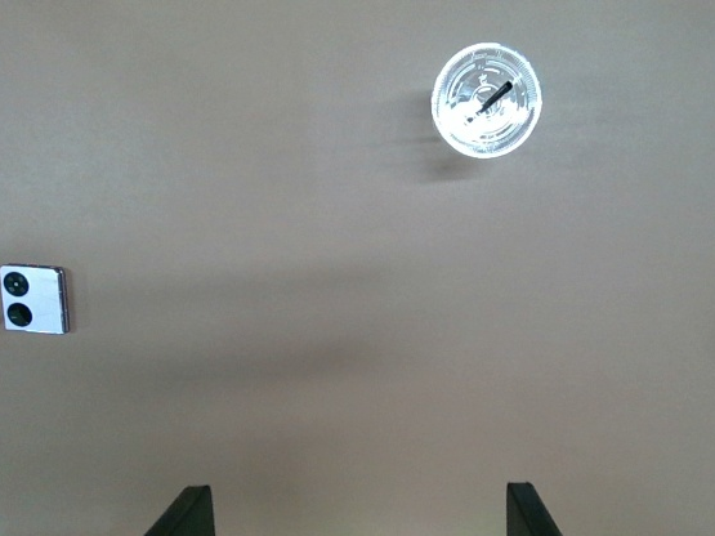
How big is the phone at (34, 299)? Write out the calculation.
Actual size ~ 8.7 cm
Edge pixels: (34, 266), (34, 333)
Size in the image = 333 - 266 = 67 px
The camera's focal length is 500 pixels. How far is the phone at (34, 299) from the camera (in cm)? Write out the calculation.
Depth = focal length * actual size / size in the image = 500 * 8.7 / 67 = 64.9 cm
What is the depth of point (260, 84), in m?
0.57
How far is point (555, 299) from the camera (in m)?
0.62
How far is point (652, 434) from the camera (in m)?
0.67
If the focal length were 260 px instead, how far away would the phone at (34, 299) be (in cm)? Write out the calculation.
Depth = focal length * actual size / size in the image = 260 * 8.7 / 67 = 33.8 cm
